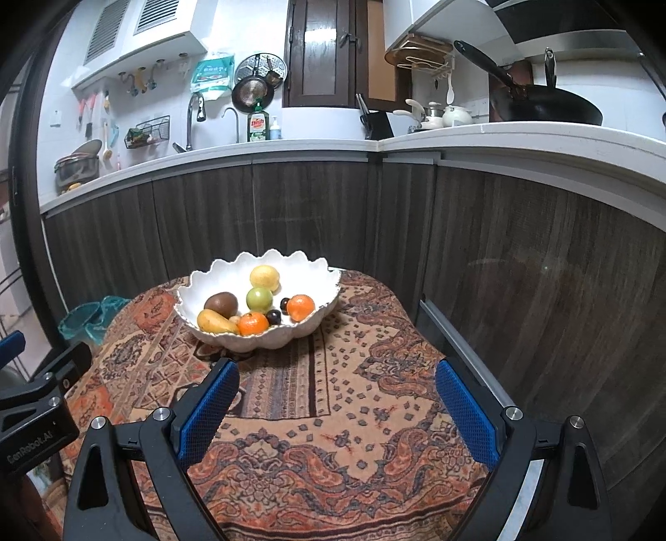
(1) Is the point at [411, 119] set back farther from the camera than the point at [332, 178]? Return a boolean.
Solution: true
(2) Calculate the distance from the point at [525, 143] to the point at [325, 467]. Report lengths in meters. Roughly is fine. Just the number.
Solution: 0.43
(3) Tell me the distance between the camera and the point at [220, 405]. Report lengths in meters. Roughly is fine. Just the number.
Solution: 0.09
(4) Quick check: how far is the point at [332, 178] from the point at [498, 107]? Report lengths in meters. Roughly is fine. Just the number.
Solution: 0.58
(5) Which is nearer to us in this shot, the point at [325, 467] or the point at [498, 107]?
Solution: point at [325, 467]
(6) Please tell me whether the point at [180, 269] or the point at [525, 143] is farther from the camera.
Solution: point at [180, 269]
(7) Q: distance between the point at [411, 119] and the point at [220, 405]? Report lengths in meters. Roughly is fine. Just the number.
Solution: 1.50
